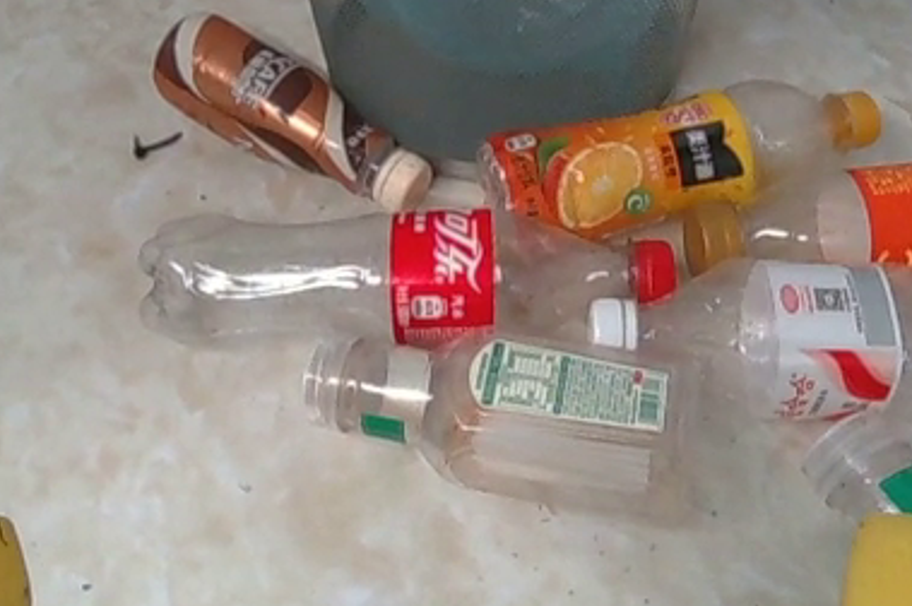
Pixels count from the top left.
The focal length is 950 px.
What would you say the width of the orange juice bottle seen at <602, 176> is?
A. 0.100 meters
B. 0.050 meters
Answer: B.
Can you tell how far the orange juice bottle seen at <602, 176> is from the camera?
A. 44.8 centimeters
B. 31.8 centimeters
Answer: A.
